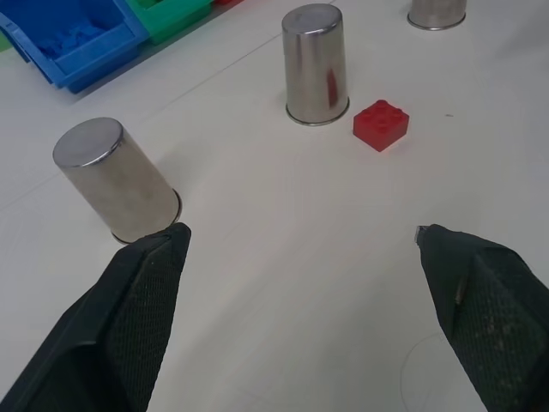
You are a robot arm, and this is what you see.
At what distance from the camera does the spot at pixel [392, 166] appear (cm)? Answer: 26.3 cm.
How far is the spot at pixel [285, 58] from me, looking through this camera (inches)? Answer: 10.9 in.
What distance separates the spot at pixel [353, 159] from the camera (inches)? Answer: 10.8 in.
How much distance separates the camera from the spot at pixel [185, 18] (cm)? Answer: 44.9 cm.
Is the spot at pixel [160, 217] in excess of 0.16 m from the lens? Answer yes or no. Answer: Yes.
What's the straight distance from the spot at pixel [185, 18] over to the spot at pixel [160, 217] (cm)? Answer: 32.3 cm.
